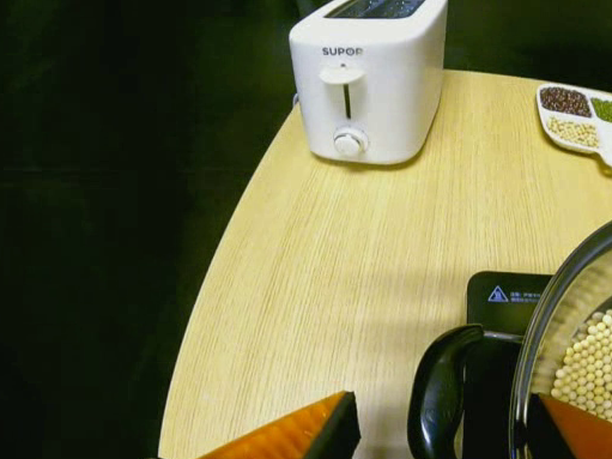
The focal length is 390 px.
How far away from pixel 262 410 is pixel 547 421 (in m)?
0.195

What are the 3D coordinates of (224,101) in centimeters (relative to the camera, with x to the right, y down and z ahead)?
(-13.5, -21.3, 54.7)

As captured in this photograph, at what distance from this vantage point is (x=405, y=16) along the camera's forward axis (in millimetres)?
304

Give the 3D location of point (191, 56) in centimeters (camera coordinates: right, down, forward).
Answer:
(-17.9, -25.9, 46.8)

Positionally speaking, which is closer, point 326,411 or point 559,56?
point 326,411

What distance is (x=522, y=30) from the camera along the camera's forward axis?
425 millimetres

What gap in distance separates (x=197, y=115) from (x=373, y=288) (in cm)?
39.1

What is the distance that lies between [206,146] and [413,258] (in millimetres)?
378

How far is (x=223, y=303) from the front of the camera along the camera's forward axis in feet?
0.992

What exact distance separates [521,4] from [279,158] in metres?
0.412

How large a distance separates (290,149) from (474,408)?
339 mm

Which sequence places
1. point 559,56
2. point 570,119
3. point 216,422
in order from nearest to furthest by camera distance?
point 216,422 → point 570,119 → point 559,56

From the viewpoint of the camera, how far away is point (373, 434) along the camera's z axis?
214 mm

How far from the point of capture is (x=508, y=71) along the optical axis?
49.3 cm

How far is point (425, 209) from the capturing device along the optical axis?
13.01 inches

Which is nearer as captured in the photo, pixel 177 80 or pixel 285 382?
pixel 285 382

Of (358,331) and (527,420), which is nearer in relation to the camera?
(527,420)

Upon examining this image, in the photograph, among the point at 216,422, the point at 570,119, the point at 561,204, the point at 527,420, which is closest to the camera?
the point at 527,420

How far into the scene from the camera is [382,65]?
0.266 metres

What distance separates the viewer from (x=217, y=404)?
250 mm

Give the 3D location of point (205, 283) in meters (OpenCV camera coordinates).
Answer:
(-0.088, 0.049, 0.318)

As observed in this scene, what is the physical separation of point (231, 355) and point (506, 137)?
14.84 inches

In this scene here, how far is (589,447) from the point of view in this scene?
7.4 centimetres
